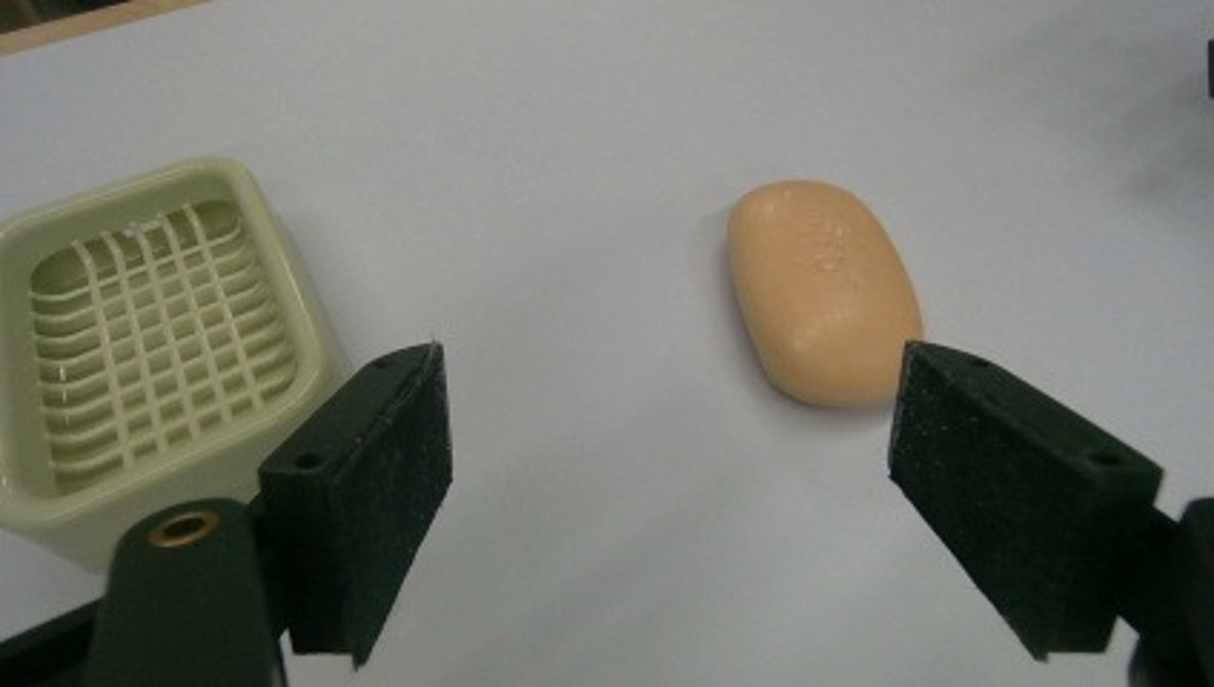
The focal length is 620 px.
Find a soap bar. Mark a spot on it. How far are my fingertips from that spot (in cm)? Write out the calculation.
Where the fingertips would meet: at (660, 385), depth ≈ 11.4 cm
Soap bar: at (823, 290), depth ≈ 19.4 cm
Ahead = object depth - fingertip depth = 19.4 - 11.4 = 8.0 cm
Right of the fingertips ≈ 5.8 cm
Down from the fingertips ≈ -2.4 cm
Total distance = sqrt(ahead^2 + right^2 + down^2) = sqrt(8.0^2 + 5.8^2 + (-2.4)^2) = 10.2 cm
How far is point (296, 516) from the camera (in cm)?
6.6
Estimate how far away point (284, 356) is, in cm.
18.7
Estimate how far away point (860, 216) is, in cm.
21.3
